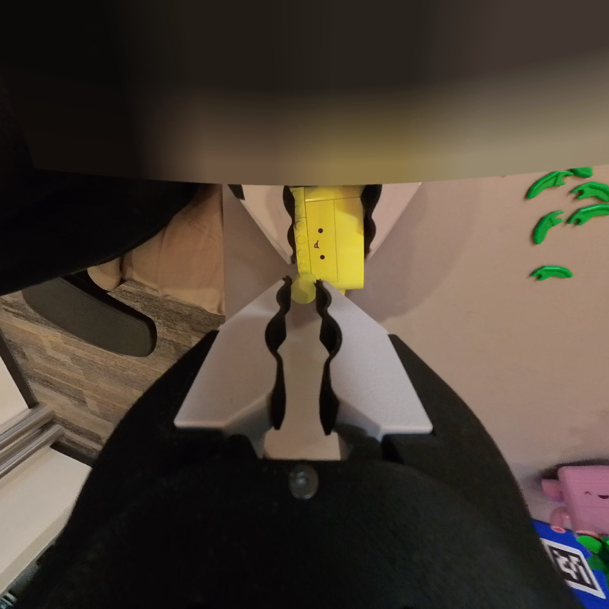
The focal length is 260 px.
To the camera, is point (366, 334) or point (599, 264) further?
point (599, 264)

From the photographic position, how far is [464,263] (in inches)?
6.61

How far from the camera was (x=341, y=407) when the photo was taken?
0.069 metres

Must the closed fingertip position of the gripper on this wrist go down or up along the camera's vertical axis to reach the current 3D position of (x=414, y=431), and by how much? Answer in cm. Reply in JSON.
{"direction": "down", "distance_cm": 4.6}

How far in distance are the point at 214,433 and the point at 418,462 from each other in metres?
0.048

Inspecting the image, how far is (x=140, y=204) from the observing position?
209 mm

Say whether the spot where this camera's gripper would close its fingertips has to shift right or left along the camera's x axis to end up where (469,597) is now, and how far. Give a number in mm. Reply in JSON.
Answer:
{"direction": "right", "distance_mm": 24}

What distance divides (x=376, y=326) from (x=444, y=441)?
0.044 m

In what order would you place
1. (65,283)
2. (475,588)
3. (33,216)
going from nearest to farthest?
(475,588)
(33,216)
(65,283)

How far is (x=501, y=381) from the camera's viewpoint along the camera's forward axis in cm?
19.3

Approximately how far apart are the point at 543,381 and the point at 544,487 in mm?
100

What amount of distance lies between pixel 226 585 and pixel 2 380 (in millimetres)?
2996

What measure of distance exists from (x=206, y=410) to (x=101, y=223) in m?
0.211

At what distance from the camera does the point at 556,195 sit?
14.0cm

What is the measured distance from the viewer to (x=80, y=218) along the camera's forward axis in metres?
0.185

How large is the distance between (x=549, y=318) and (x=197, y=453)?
21.4 cm

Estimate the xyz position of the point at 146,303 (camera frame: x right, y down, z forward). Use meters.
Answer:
(-0.771, -0.005, 1.248)

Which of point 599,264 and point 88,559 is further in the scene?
point 599,264

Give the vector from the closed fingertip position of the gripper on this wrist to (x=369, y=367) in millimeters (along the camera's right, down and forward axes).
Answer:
(20, 34, -73)

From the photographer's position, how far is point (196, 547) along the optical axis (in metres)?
0.042

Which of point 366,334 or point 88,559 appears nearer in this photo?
point 88,559

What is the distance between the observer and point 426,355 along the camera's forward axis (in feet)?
0.666

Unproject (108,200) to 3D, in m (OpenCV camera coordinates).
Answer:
(-0.145, -0.077, 0.189)

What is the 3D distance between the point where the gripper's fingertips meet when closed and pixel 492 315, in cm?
13.3

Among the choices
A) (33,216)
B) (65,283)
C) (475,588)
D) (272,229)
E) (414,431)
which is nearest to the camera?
(475,588)

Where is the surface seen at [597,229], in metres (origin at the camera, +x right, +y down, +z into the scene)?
(0.161, -0.041, 0.140)

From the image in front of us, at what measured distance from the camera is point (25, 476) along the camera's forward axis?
2100 mm
